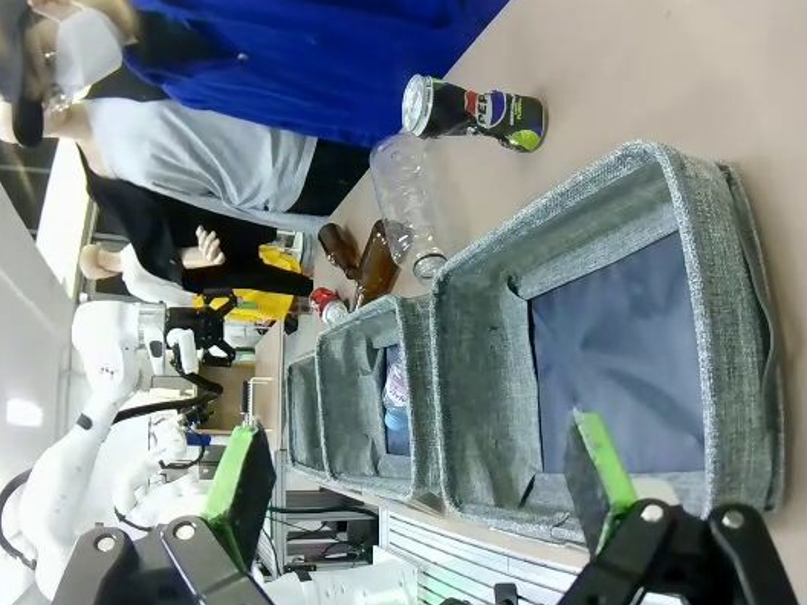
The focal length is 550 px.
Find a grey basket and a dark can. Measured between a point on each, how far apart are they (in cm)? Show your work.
Grey basket: at (644, 193), depth ≈ 33.9 cm
Dark can: at (437, 107), depth ≈ 46.8 cm
Gap in the image plane ≈ 16.1 cm
Depth gap = 46.8 - 33.9 = 12.9 cm
Total distance = sqrt(gap in the image plane^2 + depth gap^2) = sqrt(16.1^2 + 12.9^2) = 20.6 cm
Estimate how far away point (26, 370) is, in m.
3.82
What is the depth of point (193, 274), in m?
1.32
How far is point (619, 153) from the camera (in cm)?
29.3
